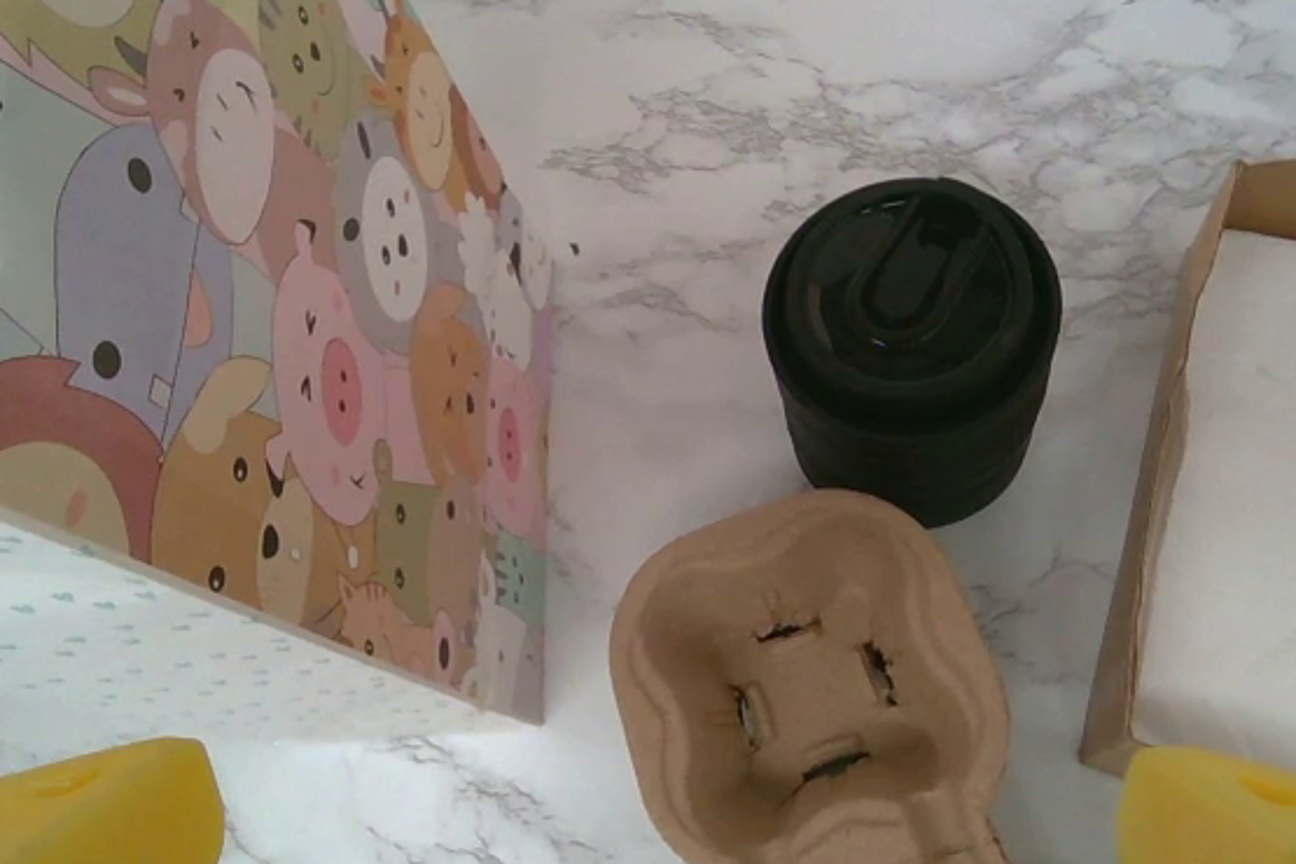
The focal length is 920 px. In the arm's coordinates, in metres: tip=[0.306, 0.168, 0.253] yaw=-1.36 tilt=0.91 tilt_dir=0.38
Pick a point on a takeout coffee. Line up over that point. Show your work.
Takeout coffee: at (914, 335)
Spot straight below the gripper: (805, 855)
Gap right in the picture ≈ 0.041 m
Gap up in the picture ≈ 0.135 m
Picture right, in the arm's axes = (cos(yaw), sin(yaw)) = (cos(-1.36), sin(-1.36)) = (0.209, -0.978)
Picture up, in the arm's axes = (-sin(yaw), cos(yaw)) = (0.978, 0.209)
Move = gap right * picture right + gap up * picture up = 0.041 * (0.209, -0.978) + 0.135 * (0.978, 0.209) = (0.141, -0.012) m
Goal = tip + move = (0.306, 0.168) + (0.141, -0.012) = (0.447, 0.156) m
Length of the move = sqrt(0.141^2 + (-0.012)^2) = 0.142 m
Lined up to begin with (within 0.02 m)? 0.142 >= 0.02, so no
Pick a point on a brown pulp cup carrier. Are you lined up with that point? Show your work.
Brown pulp cup carrier: at (851, 734)
Spot straight below the gripper: (805, 855)
Gap right in the picture ≈ 0.013 m
Gap up in the picture ≈ 0.036 m
Picture right, in the arm's axes = (cos(yaw), sin(yaw)) = (cos(-1.36), sin(-1.36)) = (0.209, -0.978)
Picture up, in the arm's axes = (-sin(yaw), cos(yaw)) = (0.978, 0.209)
Move = gap right * picture right + gap up * picture up = 0.013 * (0.209, -0.978) + 0.036 * (0.978, 0.209) = (0.038, -0.005) m
Goal = tip + move = (0.306, 0.168) + (0.038, -0.005) = (0.344, 0.163) m
Length of the move = sqrt(0.038^2 + (-0.005)^2) = 0.038 m
Lined up (within 0.02 m)? 0.038 >= 0.02, so no
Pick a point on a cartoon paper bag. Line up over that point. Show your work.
Cartoon paper bag: at (246, 288)
Spot straight below the gripper: (805, 855)
Gap right in the picture ≈ -0.096 m
Gap up in the picture ≈ 0.099 m
Picture right, in the arm's axes = (cos(yaw), sin(yaw)) = (cos(-1.36), sin(-1.36)) = (0.209, -0.978)
Picture up, in the arm's axes = (-sin(yaw), cos(yaw)) = (0.978, 0.209)
Move = gap right * picture right + gap up * picture up = -0.096 * (0.209, -0.978) + 0.099 * (0.978, 0.209) = (0.077, 0.115) m
Goal = tip + move = (0.306, 0.168) + (0.077, 0.115) = (0.383, 0.283) m
Length of the move = sqrt(0.077^2 + 0.115^2) = 0.138 m
Lined up to begin with (within 0.02 m)? 0.138 >= 0.02, so no
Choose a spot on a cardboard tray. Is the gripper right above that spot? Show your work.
Cardboard tray: at (1159, 475)
Spot straight below the gripper: (805, 855)
Gap right in the picture ≈ 0.114 m
Gap up in the picture ≈ 0.109 m
Picture right, in the arm's axes = (cos(yaw), sin(yaw)) = (cos(-1.36), sin(-1.36)) = (0.209, -0.978)
Picture up, in the arm's axes = (-sin(yaw), cos(yaw)) = (0.978, 0.209)
Move = gap right * picture right + gap up * picture up = 0.114 * (0.209, -0.978) + 0.109 * (0.978, 0.209) = (0.130, -0.089) m
Goal = tip + move = (0.306, 0.168) + (0.130, -0.089) = (0.436, 0.079) m
Length of the move = sqrt(0.130^2 + (-0.089)^2) = 0.158 m
Lined up (within 0.02 m)? 0.158 >= 0.02, so no
